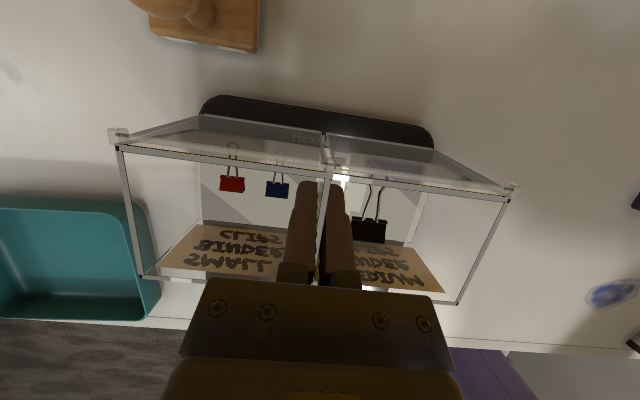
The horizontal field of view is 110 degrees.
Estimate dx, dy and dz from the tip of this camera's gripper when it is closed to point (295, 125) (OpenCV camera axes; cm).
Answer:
(-1.7, -4.8, 2.6)

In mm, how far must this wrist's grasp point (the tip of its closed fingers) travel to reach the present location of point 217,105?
91

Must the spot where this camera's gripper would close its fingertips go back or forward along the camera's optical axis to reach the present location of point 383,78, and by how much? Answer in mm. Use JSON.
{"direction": "forward", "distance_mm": 33}

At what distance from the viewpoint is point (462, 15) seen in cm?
15.1

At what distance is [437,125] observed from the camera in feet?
0.582

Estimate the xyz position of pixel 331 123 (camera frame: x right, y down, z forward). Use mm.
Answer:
(8, -53, 157)

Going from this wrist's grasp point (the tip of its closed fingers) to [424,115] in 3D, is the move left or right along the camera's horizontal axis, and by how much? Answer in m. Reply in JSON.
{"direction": "right", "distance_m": 0.081}

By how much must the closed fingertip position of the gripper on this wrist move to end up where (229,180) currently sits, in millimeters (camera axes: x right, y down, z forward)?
(-60, -9, 20)

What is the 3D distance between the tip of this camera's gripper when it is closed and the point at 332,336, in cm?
8.2

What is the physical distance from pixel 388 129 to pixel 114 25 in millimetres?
192

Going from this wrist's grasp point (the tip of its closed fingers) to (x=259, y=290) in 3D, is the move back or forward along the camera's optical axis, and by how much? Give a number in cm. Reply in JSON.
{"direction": "back", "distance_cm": 6.5}

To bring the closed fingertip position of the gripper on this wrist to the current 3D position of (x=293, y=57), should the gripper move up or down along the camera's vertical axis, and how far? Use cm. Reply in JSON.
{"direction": "up", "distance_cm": 9.5}

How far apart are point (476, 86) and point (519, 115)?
1.76 inches

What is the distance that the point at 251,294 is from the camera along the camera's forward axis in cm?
6.4

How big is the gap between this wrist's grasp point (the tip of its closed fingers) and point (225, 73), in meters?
0.111

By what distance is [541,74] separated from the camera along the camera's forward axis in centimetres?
16.7

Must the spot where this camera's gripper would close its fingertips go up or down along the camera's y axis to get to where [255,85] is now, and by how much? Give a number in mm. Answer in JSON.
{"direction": "up", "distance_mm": 78}

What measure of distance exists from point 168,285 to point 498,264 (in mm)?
335

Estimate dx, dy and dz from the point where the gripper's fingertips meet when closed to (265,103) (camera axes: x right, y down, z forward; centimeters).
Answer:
(-3.6, -6.0, 2.0)

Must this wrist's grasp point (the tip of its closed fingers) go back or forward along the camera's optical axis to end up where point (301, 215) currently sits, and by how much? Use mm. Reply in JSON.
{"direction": "back", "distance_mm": 28}
